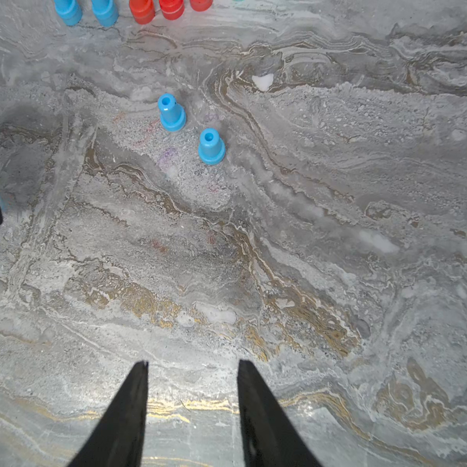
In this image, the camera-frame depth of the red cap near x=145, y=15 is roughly 289mm.
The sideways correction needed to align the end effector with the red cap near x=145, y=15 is 58mm left.
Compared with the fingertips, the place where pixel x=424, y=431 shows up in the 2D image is lower.
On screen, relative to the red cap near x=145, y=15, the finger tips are lower.
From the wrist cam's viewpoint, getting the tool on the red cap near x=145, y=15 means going up.
